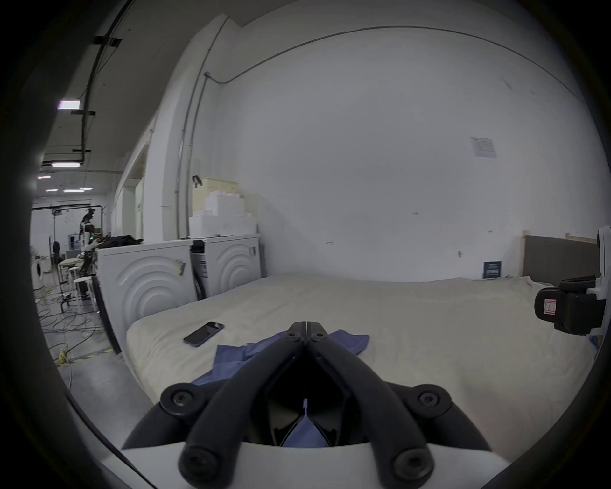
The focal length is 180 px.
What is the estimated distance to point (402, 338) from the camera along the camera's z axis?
0.481 metres

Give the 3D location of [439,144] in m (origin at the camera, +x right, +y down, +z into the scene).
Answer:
(0.976, -0.740, 0.947)

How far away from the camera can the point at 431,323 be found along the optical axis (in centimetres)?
52.4

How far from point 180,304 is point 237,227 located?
28.57 inches

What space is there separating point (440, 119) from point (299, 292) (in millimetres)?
1638

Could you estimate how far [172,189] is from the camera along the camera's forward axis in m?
1.489

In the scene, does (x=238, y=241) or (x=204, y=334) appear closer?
(x=204, y=334)

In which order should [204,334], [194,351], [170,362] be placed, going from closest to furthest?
[170,362] < [194,351] < [204,334]

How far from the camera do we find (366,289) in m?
1.007

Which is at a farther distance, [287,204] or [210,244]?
[287,204]

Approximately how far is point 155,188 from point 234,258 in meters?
1.248

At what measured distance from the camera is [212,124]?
1844 millimetres

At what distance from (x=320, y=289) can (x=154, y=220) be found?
1.737 metres

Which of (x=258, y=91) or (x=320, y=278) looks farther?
(x=258, y=91)

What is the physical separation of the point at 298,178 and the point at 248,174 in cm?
59.6

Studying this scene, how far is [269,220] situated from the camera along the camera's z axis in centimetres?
162.1

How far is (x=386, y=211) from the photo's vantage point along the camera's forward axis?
1.190 meters

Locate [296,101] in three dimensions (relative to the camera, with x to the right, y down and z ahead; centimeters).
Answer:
(-9.7, -138.9, 138.5)

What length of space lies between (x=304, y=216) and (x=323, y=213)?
17.1 cm

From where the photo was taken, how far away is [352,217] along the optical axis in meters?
1.302

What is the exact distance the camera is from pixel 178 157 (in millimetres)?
1492

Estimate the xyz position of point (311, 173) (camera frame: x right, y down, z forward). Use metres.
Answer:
(0.043, -0.584, 1.405)

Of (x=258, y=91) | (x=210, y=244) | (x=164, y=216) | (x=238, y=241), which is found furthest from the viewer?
(x=258, y=91)
